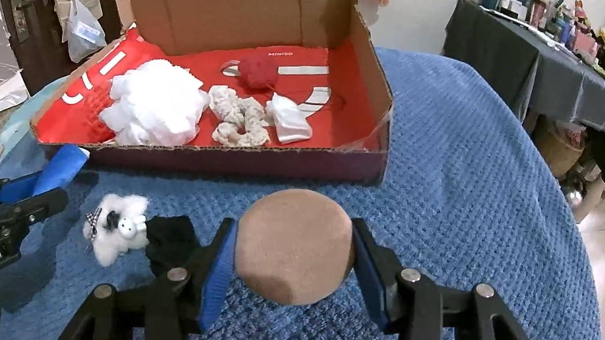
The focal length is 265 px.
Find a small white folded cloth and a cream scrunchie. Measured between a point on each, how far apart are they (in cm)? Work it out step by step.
Small white folded cloth: pixel (290, 119), depth ≈ 21.4 cm
Cream scrunchie: pixel (238, 117), depth ≈ 21.4 cm
Difference in the image plane ≈ 4.3 cm
Depth difference = 21.4 - 21.4 = 0.0 cm
Distance = sqrt(difference in the image plane^2 + depth difference^2) = sqrt(4.3^2 + 0.0^2) = 4.3 cm
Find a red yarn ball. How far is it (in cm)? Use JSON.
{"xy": [258, 73], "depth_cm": 26.7}
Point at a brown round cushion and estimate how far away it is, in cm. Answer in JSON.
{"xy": [296, 246], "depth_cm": 10.5}
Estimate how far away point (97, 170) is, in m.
0.208
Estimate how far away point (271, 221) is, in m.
0.112
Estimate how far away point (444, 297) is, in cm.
6.4
